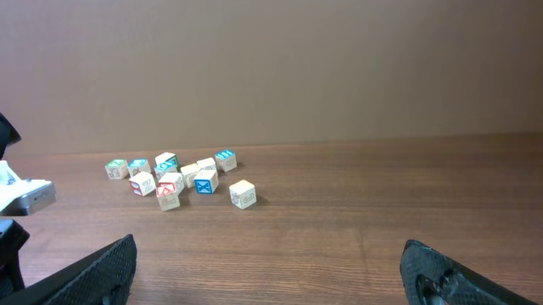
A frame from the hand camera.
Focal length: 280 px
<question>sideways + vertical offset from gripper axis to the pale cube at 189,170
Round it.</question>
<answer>Left: 14 cm / down: 16 cm.</answer>
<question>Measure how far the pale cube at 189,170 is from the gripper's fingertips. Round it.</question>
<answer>Roughly 42 cm.</answer>
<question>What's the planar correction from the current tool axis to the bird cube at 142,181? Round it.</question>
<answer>Left: 22 cm / down: 17 cm.</answer>
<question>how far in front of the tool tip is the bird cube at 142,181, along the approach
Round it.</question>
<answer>Roughly 34 cm.</answer>
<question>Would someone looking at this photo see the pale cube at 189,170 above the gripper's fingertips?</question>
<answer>Yes.</answer>
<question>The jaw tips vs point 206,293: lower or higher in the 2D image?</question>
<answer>Higher.</answer>
